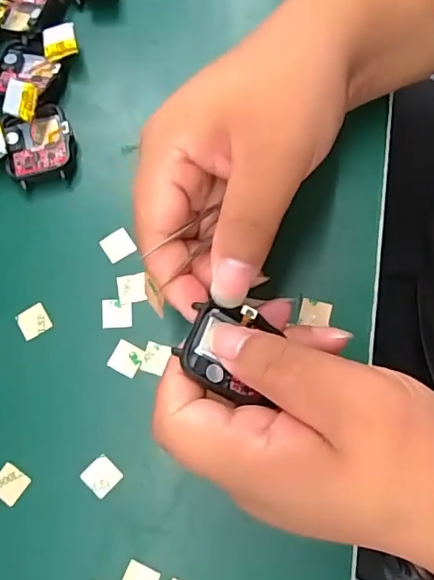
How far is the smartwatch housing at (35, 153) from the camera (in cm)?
28.8
